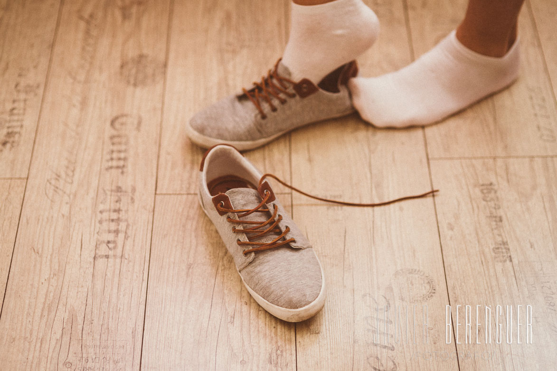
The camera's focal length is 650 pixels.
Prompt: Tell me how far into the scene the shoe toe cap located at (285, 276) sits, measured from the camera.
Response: 813 millimeters

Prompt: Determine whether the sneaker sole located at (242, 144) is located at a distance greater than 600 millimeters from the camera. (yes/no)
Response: Yes

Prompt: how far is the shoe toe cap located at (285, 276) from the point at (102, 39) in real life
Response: 516 millimeters

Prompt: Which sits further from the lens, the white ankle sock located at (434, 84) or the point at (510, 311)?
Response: The white ankle sock located at (434, 84)

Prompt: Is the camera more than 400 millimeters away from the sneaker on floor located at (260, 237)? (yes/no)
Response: Yes

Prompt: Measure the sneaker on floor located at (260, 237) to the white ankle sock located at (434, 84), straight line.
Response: 364 millimeters

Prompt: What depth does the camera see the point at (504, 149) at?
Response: 947 millimeters

